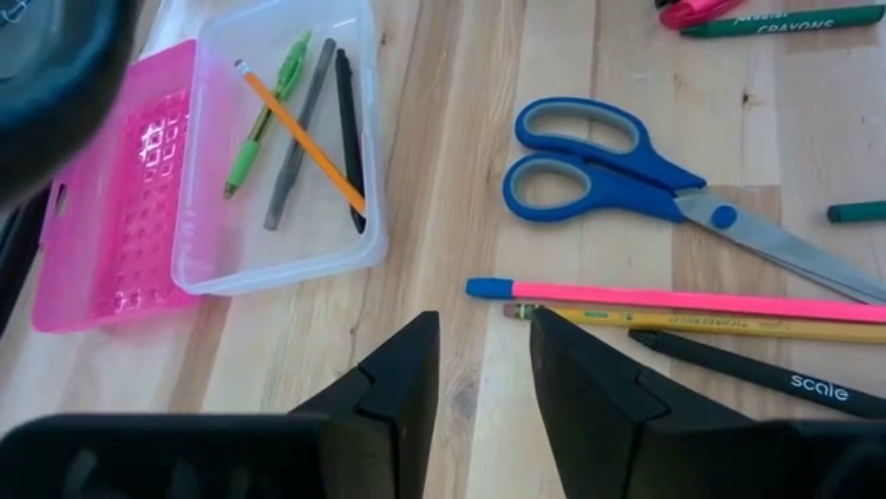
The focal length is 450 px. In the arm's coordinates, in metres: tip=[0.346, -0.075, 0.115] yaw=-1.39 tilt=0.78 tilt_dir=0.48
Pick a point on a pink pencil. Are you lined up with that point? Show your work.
Pink pencil: at (692, 298)
Where the gripper would land if lowered straight down: (539, 385)
Gap right in the picture ≈ 0.072 m
Gap up in the picture ≈ 0.035 m
Picture right, in the arm's axes = (cos(yaw), sin(yaw)) = (cos(-1.39), sin(-1.39)) = (0.180, -0.984)
Picture up, in the arm's axes = (-sin(yaw), cos(yaw)) = (0.984, 0.180)
Move = gap right · picture right + gap up · picture up = 0.072 · (0.180, -0.984) + 0.035 · (0.984, 0.180) = (0.047, -0.065) m
Target = tip + move = (0.346, -0.075) + (0.047, -0.065) = (0.393, -0.140) m
Length of the move = √(0.047² + (-0.065)²) = 0.080 m
Lined up (within 0.02 m)? 0.080 ≥ 0.02, so no
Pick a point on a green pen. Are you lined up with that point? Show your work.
Green pen: at (244, 162)
Where the gripper would land if lowered straight down: (539, 385)
Gap right in the picture ≈ -0.188 m
Gap up in the picture ≈ 0.153 m
Picture right, in the arm's axes = (cos(yaw), sin(yaw)) = (cos(-1.39), sin(-1.39)) = (0.180, -0.984)
Picture up, in the arm's axes = (-sin(yaw), cos(yaw)) = (0.984, 0.180)
Move = gap right · picture right + gap up · picture up = -0.188 · (0.180, -0.984) + 0.153 · (0.984, 0.180) = (0.117, 0.213) m
Target = tip + move = (0.346, -0.075) + (0.117, 0.213) = (0.463, 0.138) m
Length of the move = √(0.117² + 0.213²) = 0.243 m
Lined up (within 0.02 m)? 0.243 ≥ 0.02, so no
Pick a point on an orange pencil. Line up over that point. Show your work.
Orange pencil: at (296, 137)
Where the gripper would land if lowered straight down: (539, 385)
Gap right in the picture ≈ -0.145 m
Gap up in the picture ≈ 0.162 m
Picture right, in the arm's axes = (cos(yaw), sin(yaw)) = (cos(-1.39), sin(-1.39)) = (0.180, -0.984)
Picture up, in the arm's axes = (-sin(yaw), cos(yaw)) = (0.984, 0.180)
Move = gap right · picture right + gap up · picture up = -0.145 · (0.180, -0.984) + 0.162 · (0.984, 0.180) = (0.133, 0.172) m
Target = tip + move = (0.346, -0.075) + (0.133, 0.172) = (0.479, 0.097) m
Length of the move = √(0.133² + 0.172²) = 0.217 m
Already lined up (within 0.02 m)? 0.217 ≥ 0.02, so no
